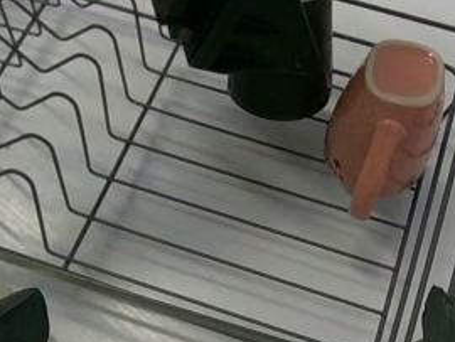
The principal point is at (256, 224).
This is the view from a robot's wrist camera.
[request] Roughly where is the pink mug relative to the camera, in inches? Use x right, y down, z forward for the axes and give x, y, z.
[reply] (2.8, -2.3, 14.2)
